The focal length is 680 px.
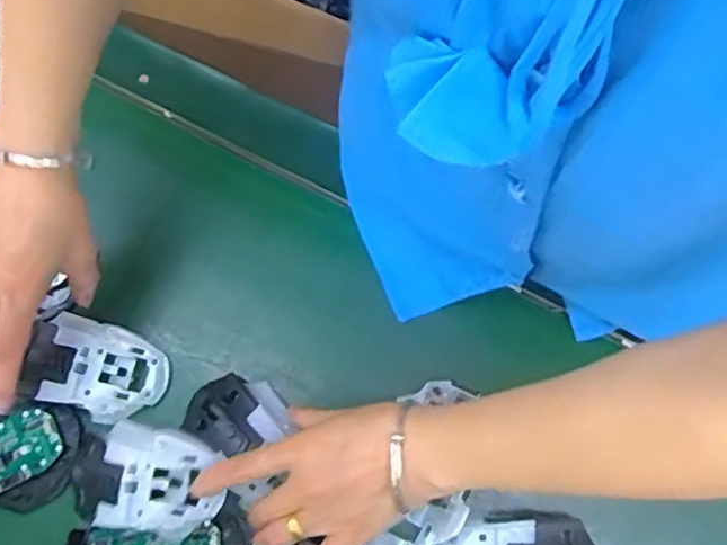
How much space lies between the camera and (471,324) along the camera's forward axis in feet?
1.659

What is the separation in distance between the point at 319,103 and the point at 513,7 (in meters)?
0.457

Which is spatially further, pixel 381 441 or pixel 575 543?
pixel 575 543

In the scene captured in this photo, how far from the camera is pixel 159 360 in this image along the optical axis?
490mm

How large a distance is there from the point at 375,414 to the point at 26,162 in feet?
0.836

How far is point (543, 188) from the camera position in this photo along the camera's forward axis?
0.271 meters

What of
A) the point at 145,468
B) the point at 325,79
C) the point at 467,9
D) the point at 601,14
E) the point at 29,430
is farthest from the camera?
the point at 325,79

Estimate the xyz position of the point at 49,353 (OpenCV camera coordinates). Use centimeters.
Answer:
(-22.2, 5.7, 48.3)

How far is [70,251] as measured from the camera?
0.435m

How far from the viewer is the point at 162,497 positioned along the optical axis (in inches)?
17.15

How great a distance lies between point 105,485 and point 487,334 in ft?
0.919

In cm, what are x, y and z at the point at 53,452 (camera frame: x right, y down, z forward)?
(-21.7, 12.6, 48.1)

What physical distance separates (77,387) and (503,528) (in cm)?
29.9

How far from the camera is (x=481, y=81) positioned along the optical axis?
0.701ft

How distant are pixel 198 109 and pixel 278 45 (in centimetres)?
10.0

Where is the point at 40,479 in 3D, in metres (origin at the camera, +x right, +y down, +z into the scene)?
(-0.225, 0.144, 0.478)

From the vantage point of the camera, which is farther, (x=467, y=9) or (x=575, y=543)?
(x=575, y=543)

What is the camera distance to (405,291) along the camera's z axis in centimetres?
49.3

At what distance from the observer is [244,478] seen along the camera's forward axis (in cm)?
42.0

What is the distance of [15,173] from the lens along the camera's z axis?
0.406 metres

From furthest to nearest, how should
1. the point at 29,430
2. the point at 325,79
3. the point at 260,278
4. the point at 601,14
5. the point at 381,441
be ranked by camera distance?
1. the point at 325,79
2. the point at 260,278
3. the point at 29,430
4. the point at 381,441
5. the point at 601,14

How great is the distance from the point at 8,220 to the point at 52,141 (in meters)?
0.054

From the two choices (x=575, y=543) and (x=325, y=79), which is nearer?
(x=575, y=543)
